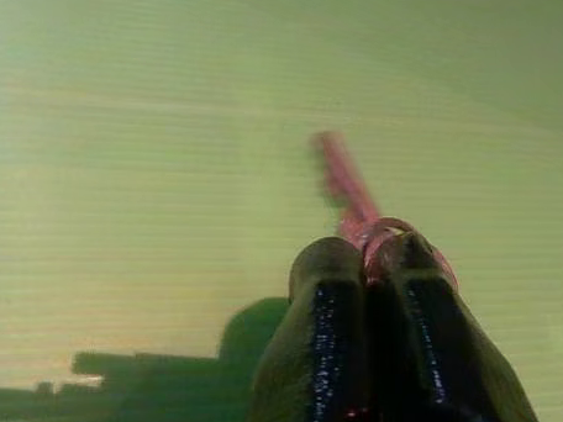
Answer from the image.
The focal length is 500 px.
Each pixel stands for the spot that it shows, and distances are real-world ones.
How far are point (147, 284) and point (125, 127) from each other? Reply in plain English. Roughly 0.041 metres in a straight line.
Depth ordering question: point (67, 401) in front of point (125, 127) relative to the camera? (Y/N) Y
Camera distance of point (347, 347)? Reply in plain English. Approximately 0.063 metres.
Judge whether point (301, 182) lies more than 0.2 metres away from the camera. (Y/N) N
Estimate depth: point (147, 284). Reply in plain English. 0.111 metres.
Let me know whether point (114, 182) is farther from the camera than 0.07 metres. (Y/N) Y
